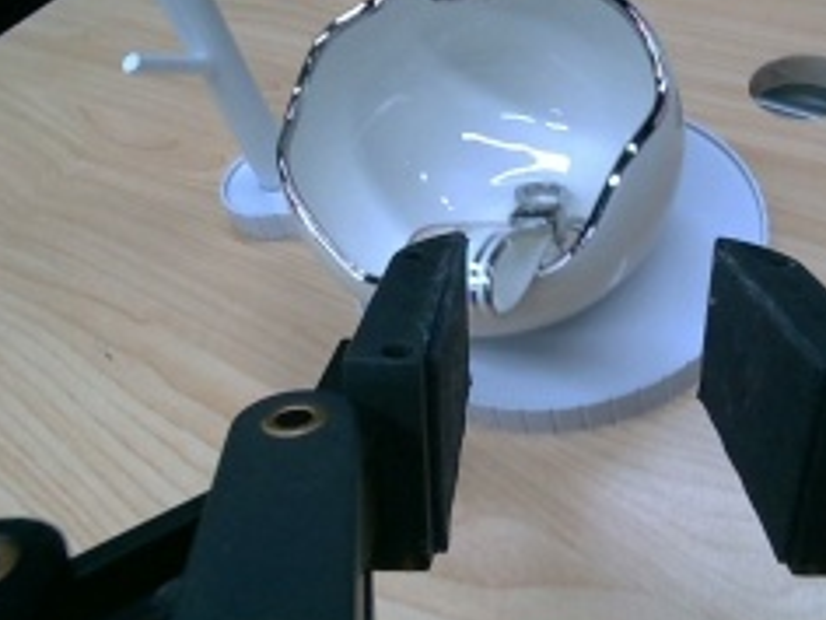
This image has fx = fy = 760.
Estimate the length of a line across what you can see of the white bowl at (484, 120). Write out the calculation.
Physical size ≈ 13.6 cm
Edges: (300, 81), (670, 197)
Size in the image = √((670 − 300)² + (197 − 81)²) = 388 px
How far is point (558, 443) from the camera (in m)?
0.266
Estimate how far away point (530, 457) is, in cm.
26.3
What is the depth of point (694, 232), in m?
0.297
